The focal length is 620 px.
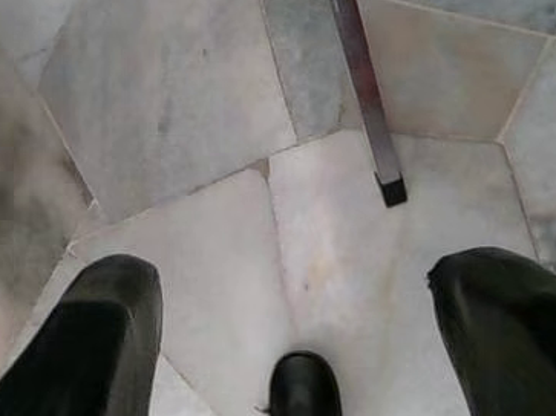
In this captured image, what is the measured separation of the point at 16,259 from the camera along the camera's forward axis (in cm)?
71.4

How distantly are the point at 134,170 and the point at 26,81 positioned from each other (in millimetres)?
185

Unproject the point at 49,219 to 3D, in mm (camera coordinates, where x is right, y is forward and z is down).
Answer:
(-271, 712, 14)

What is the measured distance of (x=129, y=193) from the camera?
0.70 meters

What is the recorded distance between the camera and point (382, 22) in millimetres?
668

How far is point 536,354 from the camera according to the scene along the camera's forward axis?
73 mm

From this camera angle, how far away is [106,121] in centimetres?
71.0

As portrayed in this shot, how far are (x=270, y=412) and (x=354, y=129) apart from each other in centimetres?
30.8

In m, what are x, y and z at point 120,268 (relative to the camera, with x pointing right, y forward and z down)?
(-0.023, 0.088, 0.009)

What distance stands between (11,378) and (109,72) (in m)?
0.70

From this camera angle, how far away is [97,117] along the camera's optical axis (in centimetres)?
71.3

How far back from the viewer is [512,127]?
0.64 m

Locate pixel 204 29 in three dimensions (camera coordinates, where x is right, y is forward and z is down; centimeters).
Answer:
(-8.4, 69.9, -20.2)

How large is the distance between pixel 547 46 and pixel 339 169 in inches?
9.29

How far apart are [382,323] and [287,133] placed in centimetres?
22.2

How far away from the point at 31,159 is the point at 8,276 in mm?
143

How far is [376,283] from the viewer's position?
0.65 m

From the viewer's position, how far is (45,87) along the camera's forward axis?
72.7 centimetres
